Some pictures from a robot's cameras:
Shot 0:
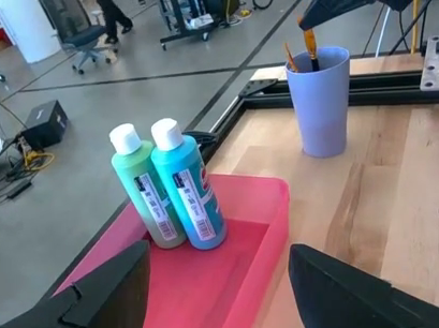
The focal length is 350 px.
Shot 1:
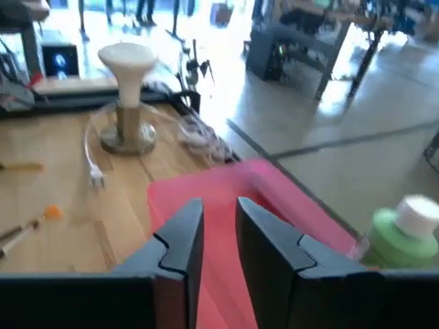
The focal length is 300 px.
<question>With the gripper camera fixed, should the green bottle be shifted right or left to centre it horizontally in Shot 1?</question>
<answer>Left.</answer>
